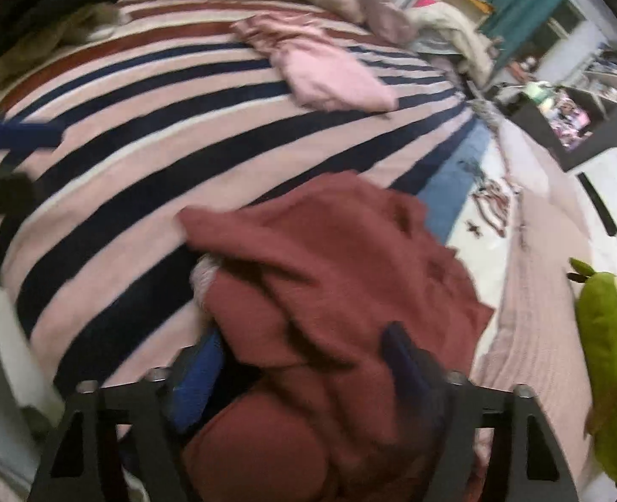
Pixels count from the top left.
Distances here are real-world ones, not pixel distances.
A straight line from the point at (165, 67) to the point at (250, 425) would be 35.4 cm long.
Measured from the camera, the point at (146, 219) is 15.1 cm away.
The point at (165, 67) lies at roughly 22.0 cm from the camera.
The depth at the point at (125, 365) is 11.0 cm.
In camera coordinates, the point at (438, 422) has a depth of 5.5 cm.
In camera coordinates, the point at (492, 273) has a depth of 30.4 cm.
